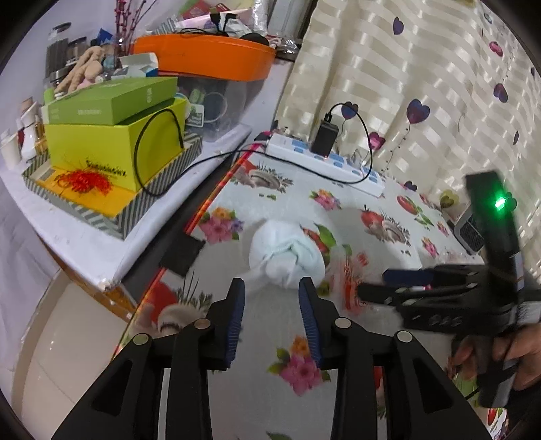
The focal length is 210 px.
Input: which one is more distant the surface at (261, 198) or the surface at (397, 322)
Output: The surface at (261, 198) is deeper.
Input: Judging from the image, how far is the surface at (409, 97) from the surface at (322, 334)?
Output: Straight line: 52.0 cm.
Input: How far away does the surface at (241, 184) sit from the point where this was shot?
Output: 30.3 cm or so.
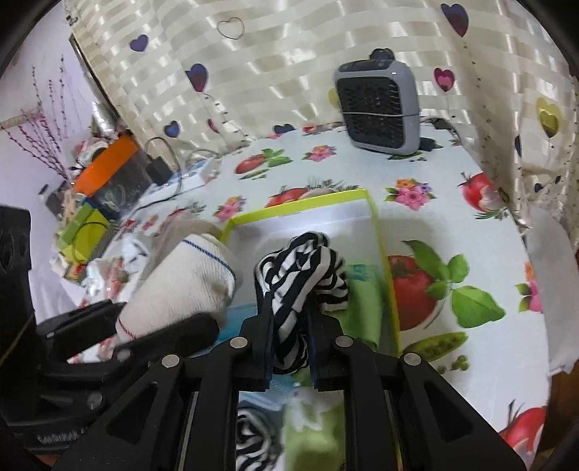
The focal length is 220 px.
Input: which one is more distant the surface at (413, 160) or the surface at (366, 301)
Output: The surface at (413, 160) is deeper.
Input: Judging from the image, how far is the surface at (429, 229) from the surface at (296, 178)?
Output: Straight line: 19.9 cm.
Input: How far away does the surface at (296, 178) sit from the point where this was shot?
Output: 31.5 cm or so.
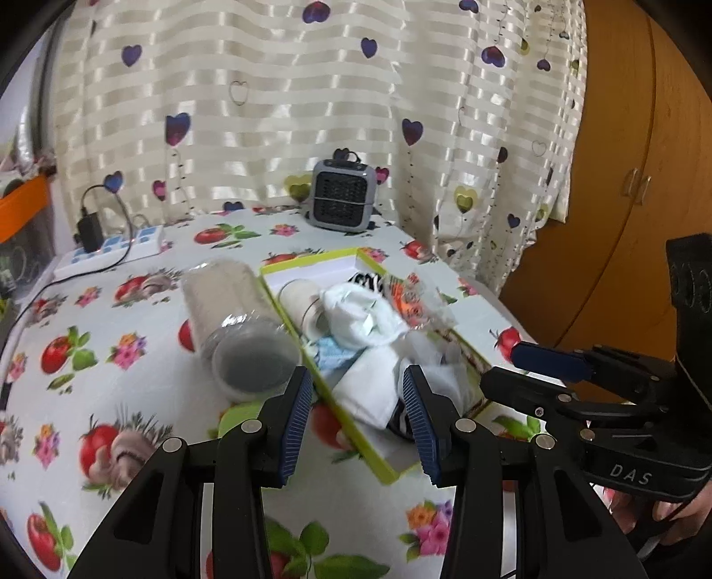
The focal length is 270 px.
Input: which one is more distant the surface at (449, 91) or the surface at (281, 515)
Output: The surface at (449, 91) is deeper.
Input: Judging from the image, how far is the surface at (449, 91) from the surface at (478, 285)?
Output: Straight line: 71.5 cm.
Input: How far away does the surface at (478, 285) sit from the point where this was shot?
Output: 97.0 cm or so.
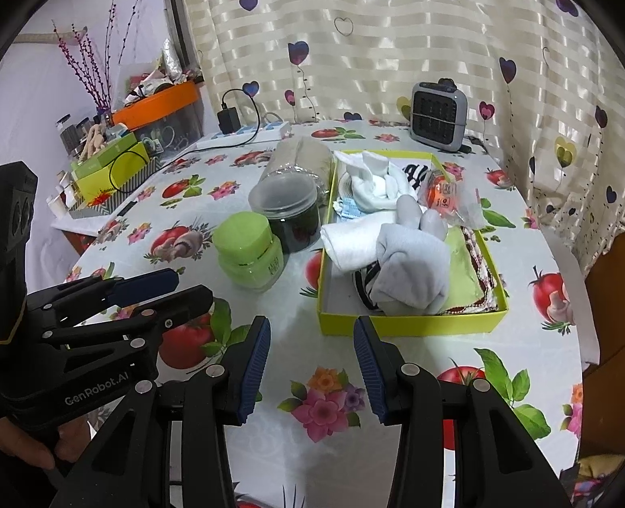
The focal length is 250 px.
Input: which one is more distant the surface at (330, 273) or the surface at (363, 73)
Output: The surface at (363, 73) is deeper.
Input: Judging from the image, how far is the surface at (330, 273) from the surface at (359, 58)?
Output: Straight line: 53.1 cm.
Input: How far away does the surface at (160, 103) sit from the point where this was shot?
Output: 48.8 cm or so.
